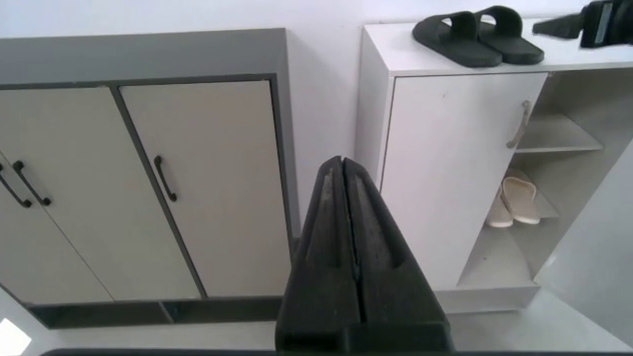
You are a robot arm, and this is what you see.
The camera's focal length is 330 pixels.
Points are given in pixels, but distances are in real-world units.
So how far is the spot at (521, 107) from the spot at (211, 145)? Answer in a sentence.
The distance from the spot at (521, 107) to the spot at (211, 145) is 23.2in.
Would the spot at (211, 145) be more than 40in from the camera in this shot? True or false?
false
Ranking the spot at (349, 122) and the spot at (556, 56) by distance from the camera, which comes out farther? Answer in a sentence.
Given the spot at (349, 122) and the spot at (556, 56), the farther one from the lens is the spot at (349, 122).
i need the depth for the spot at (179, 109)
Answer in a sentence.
The spot at (179, 109) has a depth from the camera of 23.1in.
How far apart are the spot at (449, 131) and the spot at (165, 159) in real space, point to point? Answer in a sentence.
The vector from the spot at (449, 131) to the spot at (165, 159) has a length of 22.0in.
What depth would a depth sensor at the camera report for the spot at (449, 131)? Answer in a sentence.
The z-distance from the camera to the spot at (449, 131) is 24.9in.
